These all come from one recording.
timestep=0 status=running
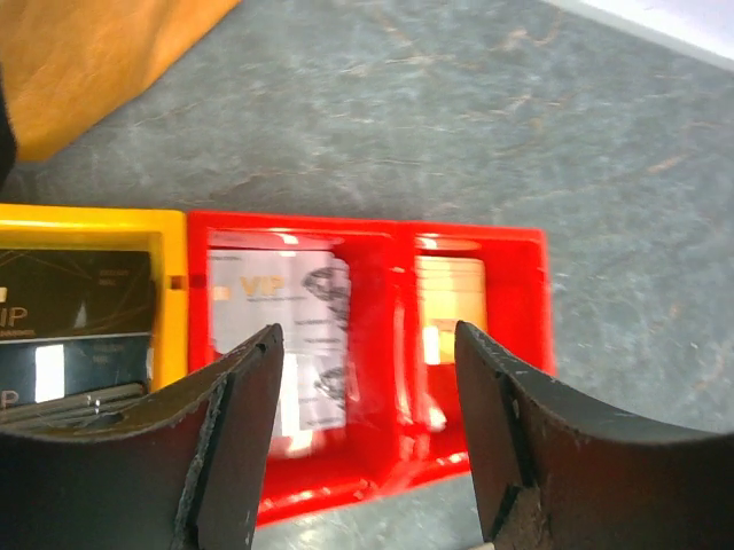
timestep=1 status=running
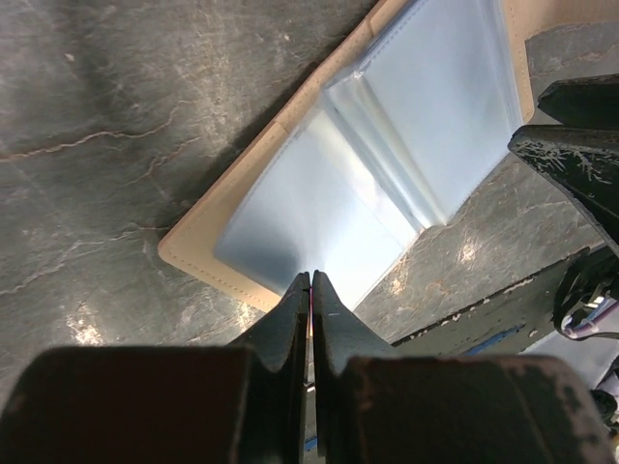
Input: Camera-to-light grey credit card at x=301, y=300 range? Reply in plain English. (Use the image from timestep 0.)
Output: Roughly 29.9cm from the viewpoint.
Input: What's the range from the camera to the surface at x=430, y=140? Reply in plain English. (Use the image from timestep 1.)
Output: 14.6cm from the camera.
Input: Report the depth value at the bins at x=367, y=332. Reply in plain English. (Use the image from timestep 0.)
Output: I'd estimate 28.9cm.
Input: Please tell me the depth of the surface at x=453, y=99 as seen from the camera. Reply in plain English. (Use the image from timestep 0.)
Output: The camera is 39.8cm from the surface at x=453, y=99.
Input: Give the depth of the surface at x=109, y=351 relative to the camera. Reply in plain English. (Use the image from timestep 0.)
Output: I'd estimate 24.7cm.
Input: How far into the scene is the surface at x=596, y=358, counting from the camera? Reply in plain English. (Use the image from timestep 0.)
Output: It's 45.5cm away.
